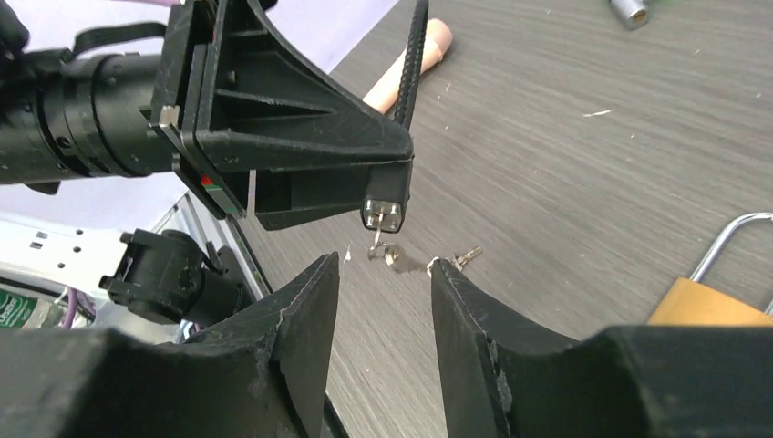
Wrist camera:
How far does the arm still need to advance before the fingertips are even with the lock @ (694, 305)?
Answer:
0.038 m from the fingertips.
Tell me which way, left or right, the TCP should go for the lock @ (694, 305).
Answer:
For the lock @ (694, 305), it's right.
